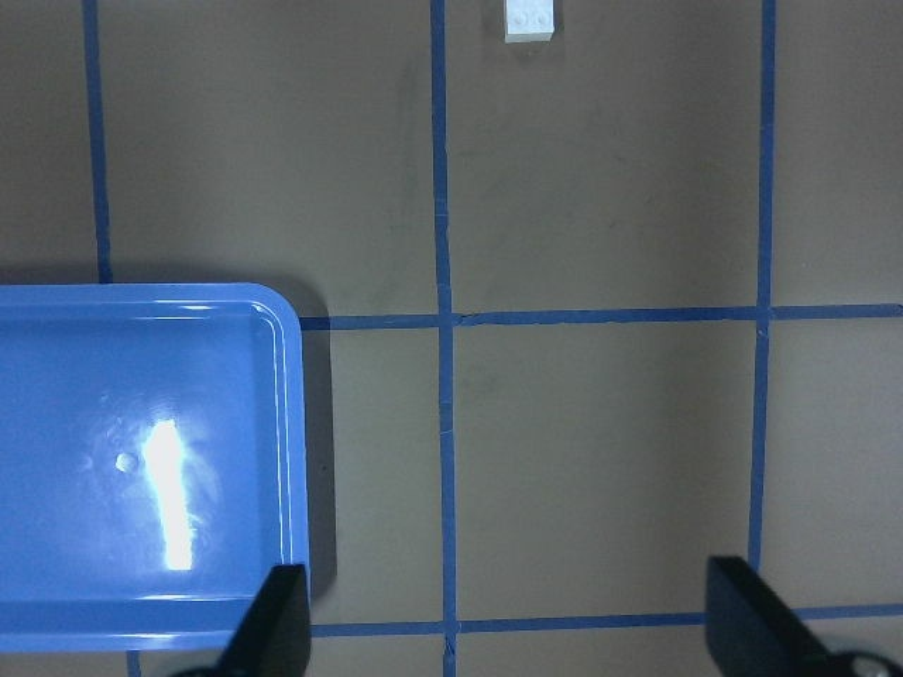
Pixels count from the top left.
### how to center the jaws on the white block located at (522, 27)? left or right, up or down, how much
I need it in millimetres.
33 mm to the right / 236 mm up

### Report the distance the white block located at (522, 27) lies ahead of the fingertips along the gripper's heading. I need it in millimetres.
312 mm

